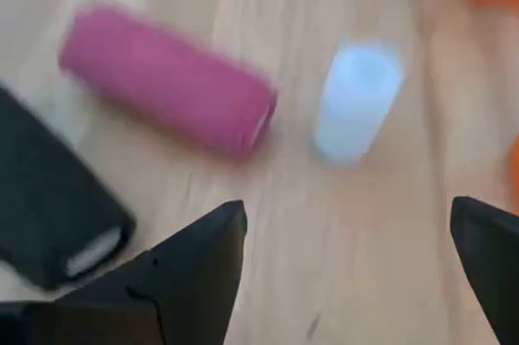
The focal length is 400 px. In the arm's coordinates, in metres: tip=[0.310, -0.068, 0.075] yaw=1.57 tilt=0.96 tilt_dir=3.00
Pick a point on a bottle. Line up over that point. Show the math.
Bottle: pixel (355, 99)
Where the gripper would land: (297, 292)
Gap right in the image ~ 0.016 m
Gap up in the image ~ 0.069 m
Image right, in the arm's axes = (cos(yaw), sin(yaw)) = (cos(1.57), sin(1.57)) = (0.001, 1.000)
Image up, in the arm's axes = (-sin(yaw), cos(yaw)) = (-1.000, 0.001)
Move = gap right * image right + gap up * image up = 0.016 * (0.001, 1.000) + 0.069 * (-1.000, 0.001) = (-0.069, 0.016) m
New position = tip + move = (0.310, -0.068) + (-0.069, 0.016) = (0.241, -0.052) m
Length of the move = sqrt((-0.069)**2 + 0.016**2) = 0.071 m
Lined up before the move (within 0.02 m)? 0.071 >= 0.02, so no
